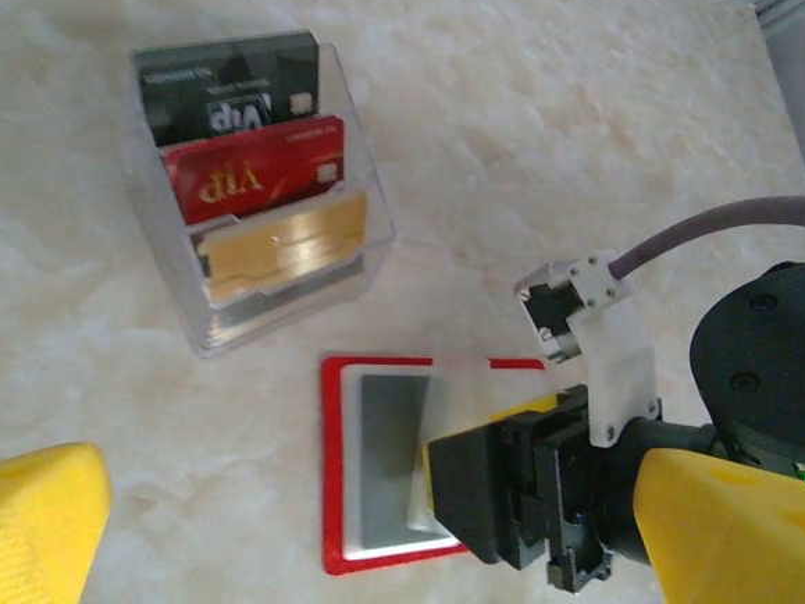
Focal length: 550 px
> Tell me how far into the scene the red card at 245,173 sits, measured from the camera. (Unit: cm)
24.6
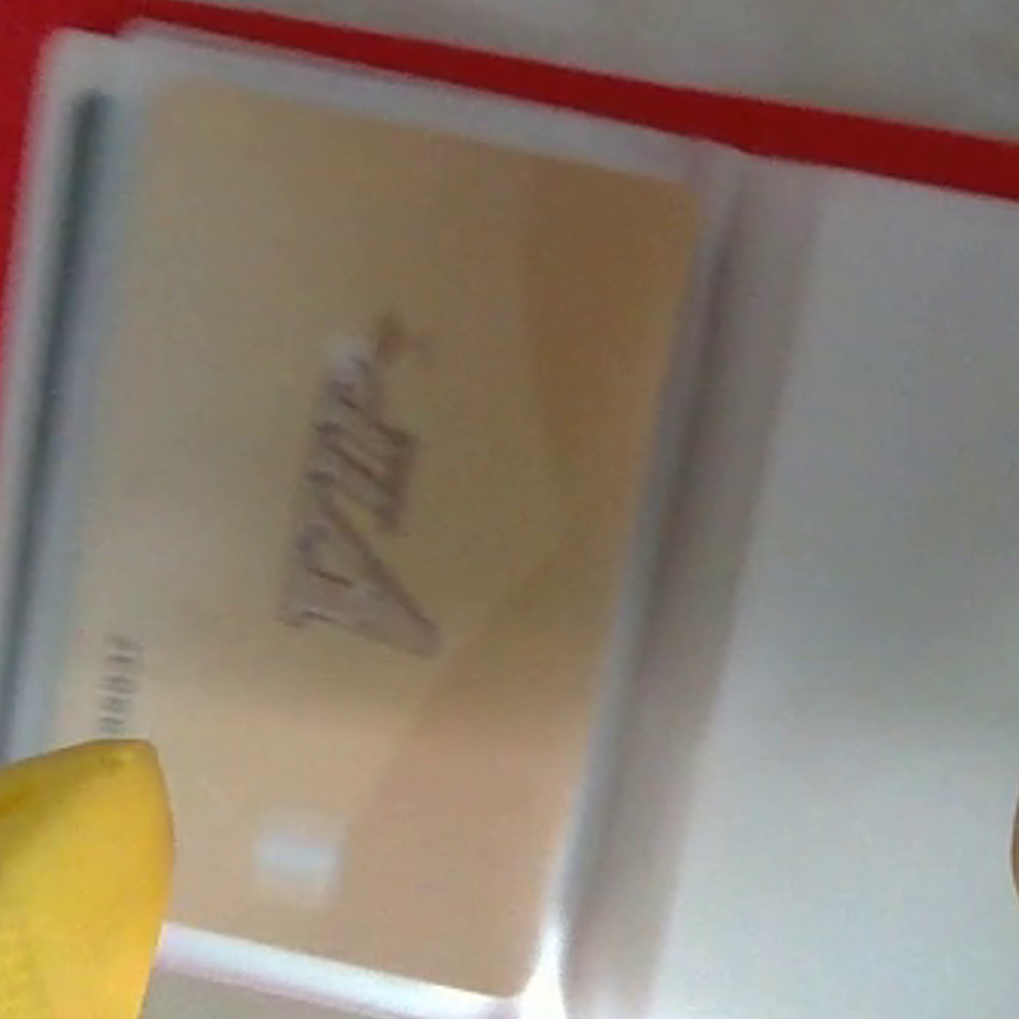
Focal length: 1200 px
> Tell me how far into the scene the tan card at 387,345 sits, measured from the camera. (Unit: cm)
11.7
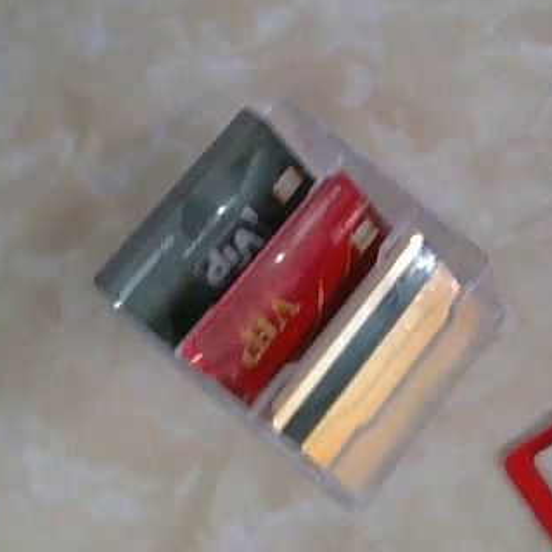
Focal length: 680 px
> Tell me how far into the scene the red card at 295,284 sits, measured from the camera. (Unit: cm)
25.2
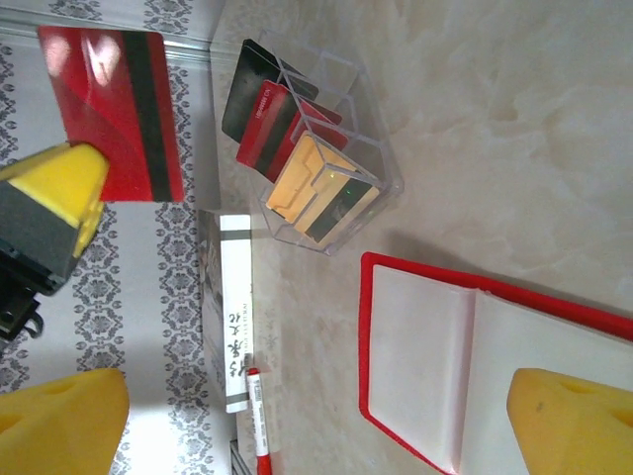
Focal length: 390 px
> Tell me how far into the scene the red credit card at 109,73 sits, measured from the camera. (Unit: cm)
18.1
